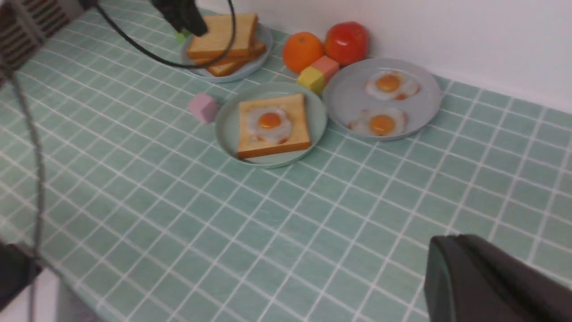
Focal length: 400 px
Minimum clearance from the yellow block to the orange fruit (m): 0.013
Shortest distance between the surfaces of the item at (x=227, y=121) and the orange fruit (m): 0.031
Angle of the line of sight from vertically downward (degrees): 40
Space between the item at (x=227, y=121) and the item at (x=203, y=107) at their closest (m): 0.013
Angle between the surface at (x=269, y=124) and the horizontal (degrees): 10
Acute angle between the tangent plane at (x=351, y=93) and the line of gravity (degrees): 87
